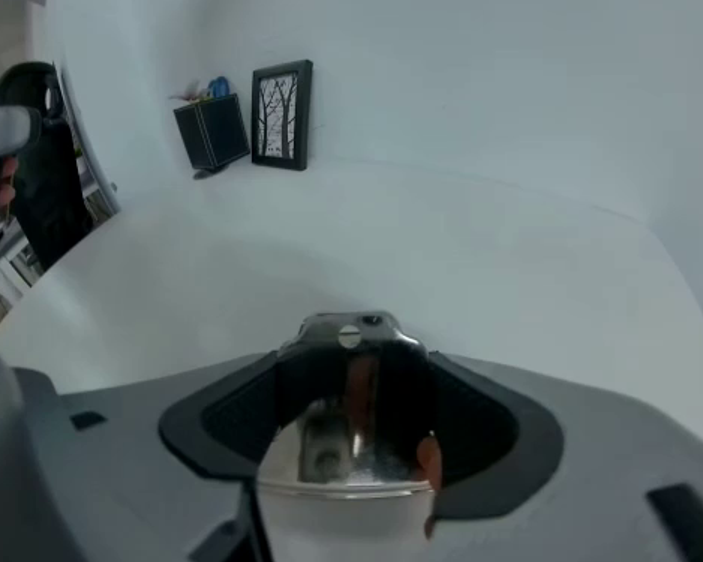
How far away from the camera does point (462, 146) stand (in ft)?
0.785

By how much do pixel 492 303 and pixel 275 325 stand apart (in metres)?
0.149

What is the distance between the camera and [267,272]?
179 mm

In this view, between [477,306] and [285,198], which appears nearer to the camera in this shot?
[477,306]

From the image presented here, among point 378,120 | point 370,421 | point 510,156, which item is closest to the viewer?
point 370,421

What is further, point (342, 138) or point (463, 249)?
point (342, 138)

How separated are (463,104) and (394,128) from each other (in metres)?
0.095

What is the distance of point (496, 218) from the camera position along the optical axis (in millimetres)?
202

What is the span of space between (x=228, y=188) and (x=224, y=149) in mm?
117

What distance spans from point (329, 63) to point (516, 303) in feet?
1.144

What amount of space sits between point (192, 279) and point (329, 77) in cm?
30.2

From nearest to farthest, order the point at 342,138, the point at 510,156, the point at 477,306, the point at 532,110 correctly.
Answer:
the point at 477,306, the point at 532,110, the point at 510,156, the point at 342,138

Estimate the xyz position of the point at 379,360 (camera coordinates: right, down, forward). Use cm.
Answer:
(1.0, 2.9, 8.1)

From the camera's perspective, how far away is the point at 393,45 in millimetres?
178

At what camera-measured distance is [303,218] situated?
8.80 inches

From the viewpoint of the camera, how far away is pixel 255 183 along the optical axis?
0.934ft

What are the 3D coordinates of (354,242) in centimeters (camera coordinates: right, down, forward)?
(0.3, -3.4, 19.5)

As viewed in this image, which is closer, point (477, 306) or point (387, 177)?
point (477, 306)

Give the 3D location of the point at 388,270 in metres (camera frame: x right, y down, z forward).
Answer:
(0.029, -0.008, 0.172)

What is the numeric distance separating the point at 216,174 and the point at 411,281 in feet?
1.199

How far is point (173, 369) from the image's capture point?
12.6cm

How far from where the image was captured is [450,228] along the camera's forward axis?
0.646ft

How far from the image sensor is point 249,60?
0.242m
